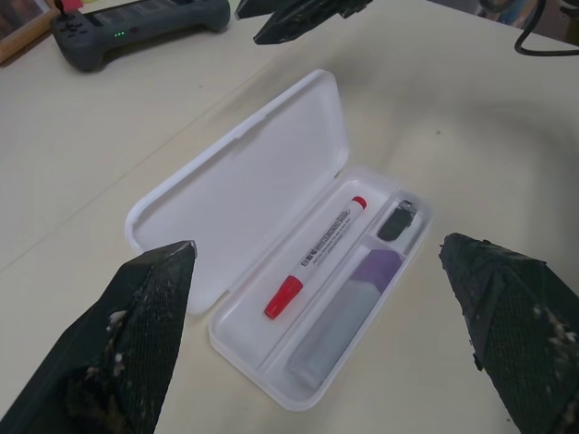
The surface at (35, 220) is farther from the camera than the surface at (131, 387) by 238 millimetres.
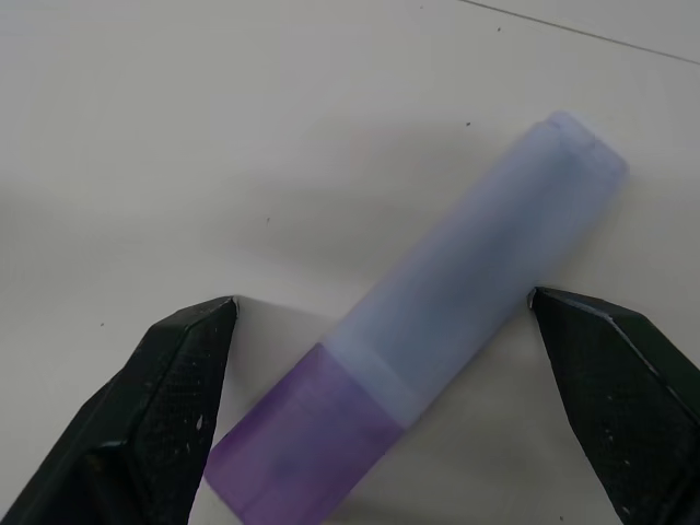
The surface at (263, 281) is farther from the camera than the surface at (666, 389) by 45 millimetres.
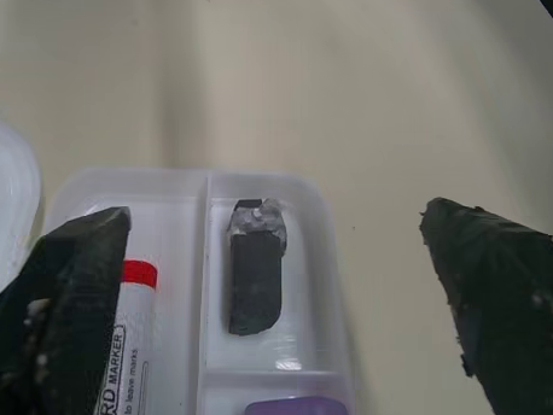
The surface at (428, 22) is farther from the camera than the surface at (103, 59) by 35 millimetres.
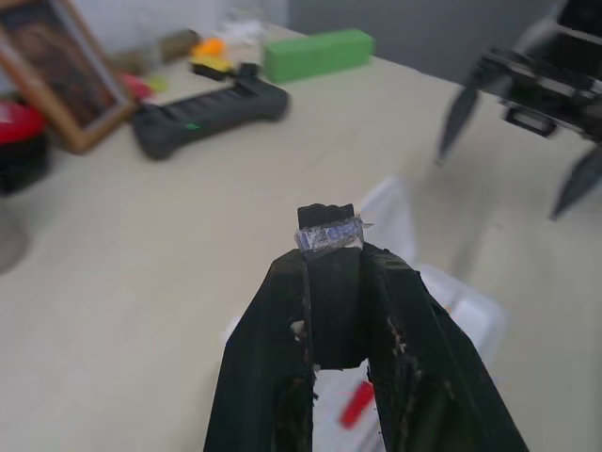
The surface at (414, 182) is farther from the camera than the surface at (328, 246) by 360 millimetres.
